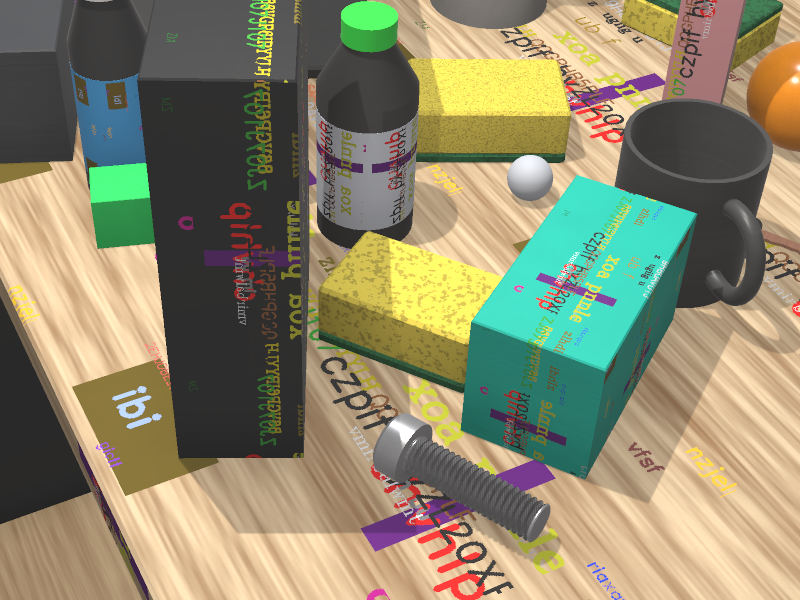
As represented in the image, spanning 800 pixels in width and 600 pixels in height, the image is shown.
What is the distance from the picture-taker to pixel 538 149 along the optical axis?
2.731 feet

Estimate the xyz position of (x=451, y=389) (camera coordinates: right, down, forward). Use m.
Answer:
(0.026, 0.046, 0.687)

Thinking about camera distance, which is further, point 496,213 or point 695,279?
point 496,213

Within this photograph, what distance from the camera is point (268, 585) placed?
1.947 feet

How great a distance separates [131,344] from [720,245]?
1.039 ft

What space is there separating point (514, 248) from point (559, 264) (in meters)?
0.127

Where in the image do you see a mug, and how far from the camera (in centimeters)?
[716,204], 69.5 centimeters

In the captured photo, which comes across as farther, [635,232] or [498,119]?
[498,119]

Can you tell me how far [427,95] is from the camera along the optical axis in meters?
0.825

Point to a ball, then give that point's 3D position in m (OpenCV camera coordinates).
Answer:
(530, 177), at (0.077, -0.072, 0.791)

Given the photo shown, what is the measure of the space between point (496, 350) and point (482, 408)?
41 mm

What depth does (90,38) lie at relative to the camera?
0.725m

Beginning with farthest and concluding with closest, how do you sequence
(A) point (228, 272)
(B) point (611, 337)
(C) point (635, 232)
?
(C) point (635, 232) → (B) point (611, 337) → (A) point (228, 272)

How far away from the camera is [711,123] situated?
74.7 centimetres

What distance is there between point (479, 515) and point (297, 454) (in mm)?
93

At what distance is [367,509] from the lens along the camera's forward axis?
628 millimetres

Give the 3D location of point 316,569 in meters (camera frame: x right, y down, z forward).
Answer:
(-0.037, 0.121, 0.601)

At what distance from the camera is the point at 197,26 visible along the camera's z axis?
1.753 feet

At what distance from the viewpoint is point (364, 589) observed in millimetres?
594
